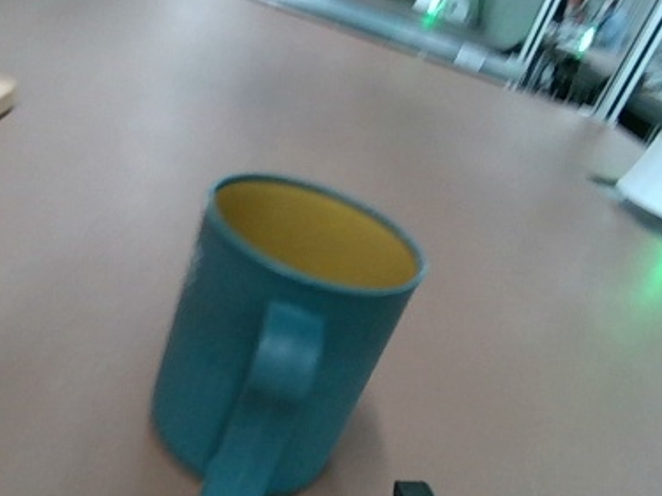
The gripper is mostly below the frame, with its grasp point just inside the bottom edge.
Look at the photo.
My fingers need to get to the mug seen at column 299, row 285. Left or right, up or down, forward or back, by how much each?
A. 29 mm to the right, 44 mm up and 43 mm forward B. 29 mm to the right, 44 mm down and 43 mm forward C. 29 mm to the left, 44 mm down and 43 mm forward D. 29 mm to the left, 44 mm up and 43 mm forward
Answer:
A
